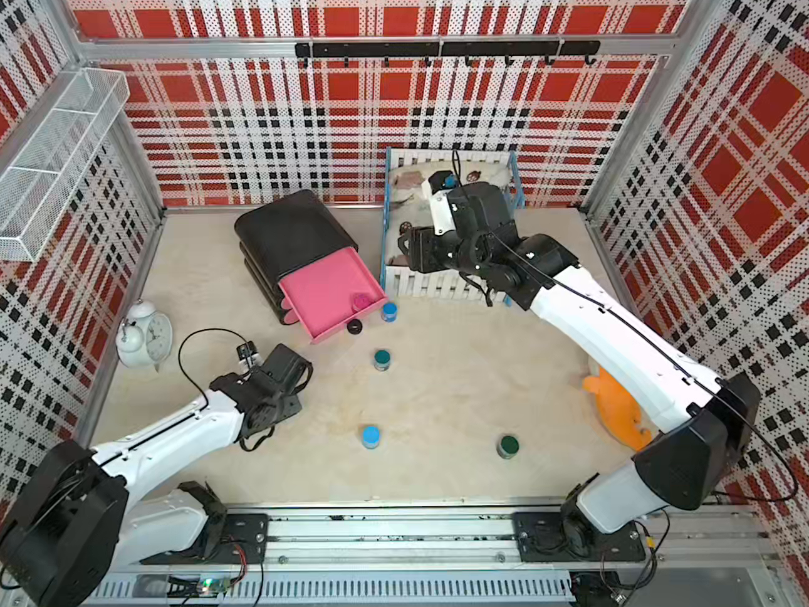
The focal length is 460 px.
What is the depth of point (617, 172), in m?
1.138
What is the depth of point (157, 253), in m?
1.137
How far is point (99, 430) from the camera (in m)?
0.868
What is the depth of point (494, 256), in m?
0.570
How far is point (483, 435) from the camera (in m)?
0.859
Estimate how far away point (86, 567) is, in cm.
41.2
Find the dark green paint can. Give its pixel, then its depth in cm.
(507, 448), 81.4 cm
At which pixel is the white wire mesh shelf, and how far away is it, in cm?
(13, 223), 69.7 cm
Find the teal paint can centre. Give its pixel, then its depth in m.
(381, 358), 0.941 m
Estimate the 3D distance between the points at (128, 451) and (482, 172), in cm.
86.2
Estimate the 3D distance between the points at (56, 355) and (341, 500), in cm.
59.5
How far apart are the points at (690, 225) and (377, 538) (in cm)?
83.6
